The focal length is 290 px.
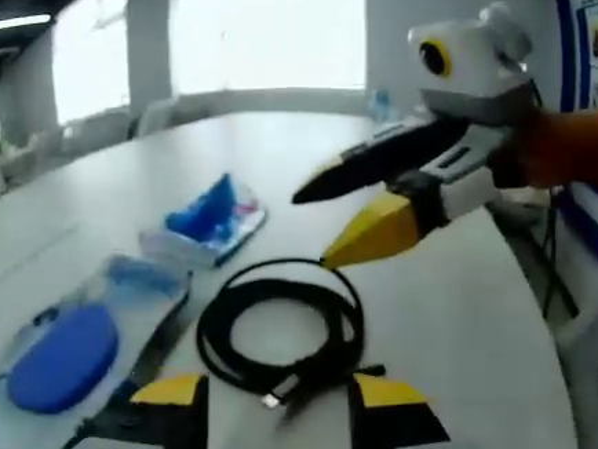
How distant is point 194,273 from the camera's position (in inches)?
9.61

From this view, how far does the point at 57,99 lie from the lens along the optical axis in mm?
2837

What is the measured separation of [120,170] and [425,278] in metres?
0.678

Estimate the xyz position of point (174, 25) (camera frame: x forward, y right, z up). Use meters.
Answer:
(2.121, -1.115, 1.936)

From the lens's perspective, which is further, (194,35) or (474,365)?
(194,35)

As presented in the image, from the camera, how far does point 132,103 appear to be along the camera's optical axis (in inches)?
101.41

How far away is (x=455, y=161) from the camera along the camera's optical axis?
0.415 ft

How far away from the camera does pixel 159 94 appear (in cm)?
246.2

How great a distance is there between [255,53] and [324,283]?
2413 mm

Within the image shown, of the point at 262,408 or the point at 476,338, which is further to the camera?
the point at 476,338

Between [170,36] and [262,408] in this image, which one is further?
[170,36]

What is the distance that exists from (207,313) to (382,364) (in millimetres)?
121

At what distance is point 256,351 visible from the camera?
17.0 centimetres

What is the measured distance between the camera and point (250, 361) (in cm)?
15.2

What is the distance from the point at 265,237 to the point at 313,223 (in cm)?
6.2

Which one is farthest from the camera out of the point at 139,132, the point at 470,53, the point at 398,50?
the point at 398,50

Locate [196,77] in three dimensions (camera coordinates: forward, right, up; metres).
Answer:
(2.329, -0.903, 1.372)

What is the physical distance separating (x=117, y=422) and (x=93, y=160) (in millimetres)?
989

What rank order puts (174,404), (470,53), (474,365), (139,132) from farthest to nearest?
(139,132) > (474,365) > (470,53) > (174,404)

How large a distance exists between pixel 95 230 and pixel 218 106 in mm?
2359

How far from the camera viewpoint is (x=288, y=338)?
18.2cm

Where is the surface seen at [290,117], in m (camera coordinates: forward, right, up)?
(1.449, -0.039, 0.555)

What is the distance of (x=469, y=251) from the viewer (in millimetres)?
289
